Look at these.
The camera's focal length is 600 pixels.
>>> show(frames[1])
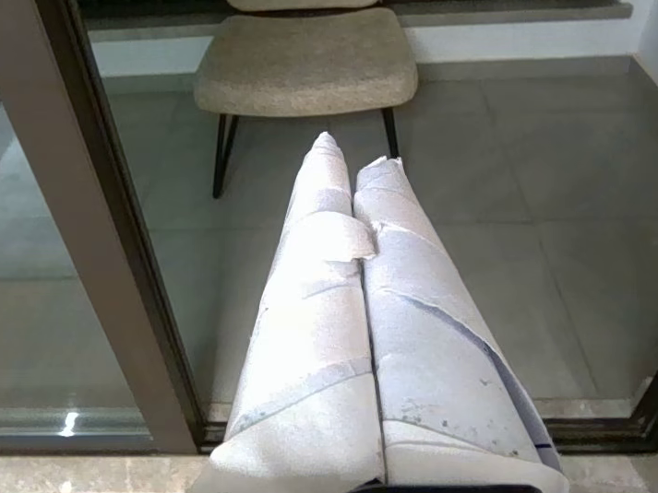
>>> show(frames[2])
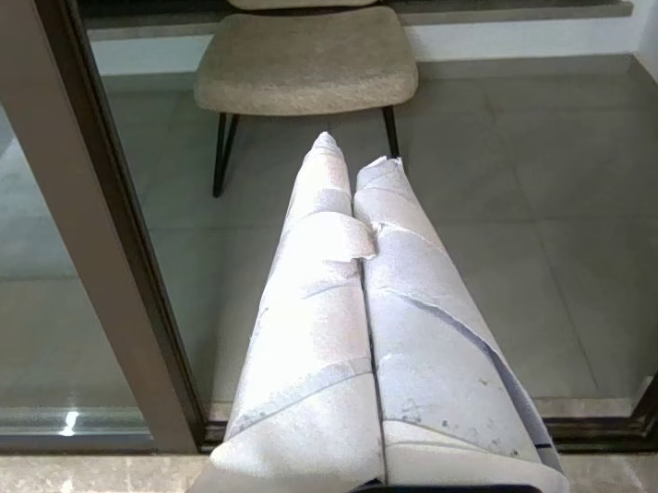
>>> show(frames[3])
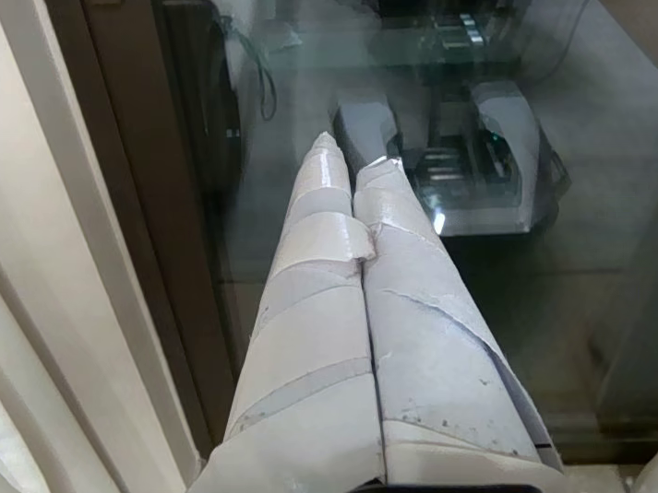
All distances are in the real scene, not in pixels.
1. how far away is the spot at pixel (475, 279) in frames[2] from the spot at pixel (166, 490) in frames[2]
About 0.93 m
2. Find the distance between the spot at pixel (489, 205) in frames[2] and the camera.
About 1.80 m
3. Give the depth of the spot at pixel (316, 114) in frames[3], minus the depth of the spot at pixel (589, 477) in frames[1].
-0.50 m
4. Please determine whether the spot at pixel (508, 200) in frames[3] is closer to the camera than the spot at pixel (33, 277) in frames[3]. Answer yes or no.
No
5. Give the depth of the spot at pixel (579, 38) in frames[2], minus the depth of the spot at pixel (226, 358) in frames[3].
1.25 m
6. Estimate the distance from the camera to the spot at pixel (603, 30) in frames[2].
About 2.19 m
